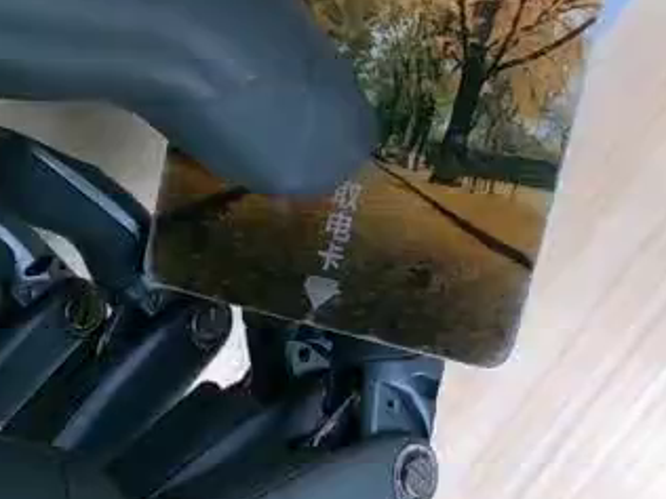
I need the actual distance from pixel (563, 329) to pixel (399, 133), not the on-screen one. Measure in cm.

I'd say 12.7 cm.

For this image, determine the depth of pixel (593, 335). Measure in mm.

About 237 mm.

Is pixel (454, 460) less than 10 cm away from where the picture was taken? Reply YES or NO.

NO

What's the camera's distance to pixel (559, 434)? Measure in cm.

That's 25.2 cm.

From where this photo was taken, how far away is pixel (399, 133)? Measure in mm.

122 mm, roughly.

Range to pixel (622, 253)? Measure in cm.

It's about 22.5 cm away.

